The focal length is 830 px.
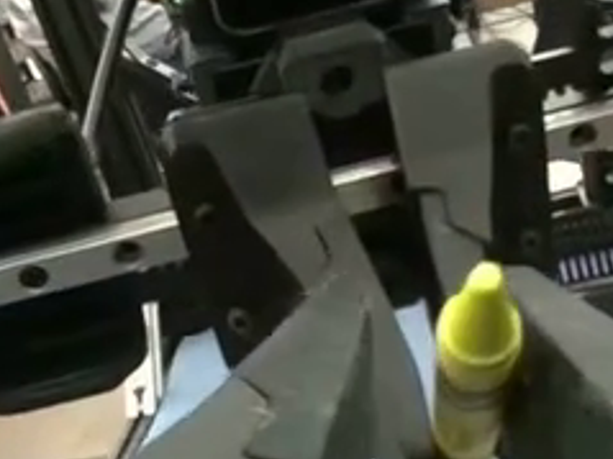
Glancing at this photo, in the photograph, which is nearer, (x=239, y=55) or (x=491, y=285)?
(x=491, y=285)

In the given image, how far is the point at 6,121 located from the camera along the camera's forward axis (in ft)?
0.540

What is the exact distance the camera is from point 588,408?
74 millimetres

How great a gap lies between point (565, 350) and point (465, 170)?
7.1 cm

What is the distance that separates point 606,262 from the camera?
0.561 metres

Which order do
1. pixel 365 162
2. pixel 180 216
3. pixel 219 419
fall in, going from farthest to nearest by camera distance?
pixel 365 162 > pixel 180 216 > pixel 219 419

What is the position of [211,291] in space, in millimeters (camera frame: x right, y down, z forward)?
(-18, 11, 161)

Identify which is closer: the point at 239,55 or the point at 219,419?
the point at 219,419

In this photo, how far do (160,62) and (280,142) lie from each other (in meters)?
0.502

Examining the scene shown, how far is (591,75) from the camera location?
0.180 meters

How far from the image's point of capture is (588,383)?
0.074 m

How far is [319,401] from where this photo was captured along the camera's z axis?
71 millimetres

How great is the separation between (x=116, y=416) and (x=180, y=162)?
496 millimetres

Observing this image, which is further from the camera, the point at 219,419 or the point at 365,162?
the point at 365,162

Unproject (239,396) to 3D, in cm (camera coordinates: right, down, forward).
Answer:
(-0.6, 1.4, 7.3)

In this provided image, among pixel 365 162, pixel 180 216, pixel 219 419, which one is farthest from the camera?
pixel 365 162

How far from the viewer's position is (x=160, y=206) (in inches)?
7.16

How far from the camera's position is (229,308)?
6.41 inches

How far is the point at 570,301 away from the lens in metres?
0.093

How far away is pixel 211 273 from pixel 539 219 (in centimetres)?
6.6

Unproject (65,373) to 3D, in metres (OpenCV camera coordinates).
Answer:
(-0.052, 0.031, 0.186)

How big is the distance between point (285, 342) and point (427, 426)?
43 mm
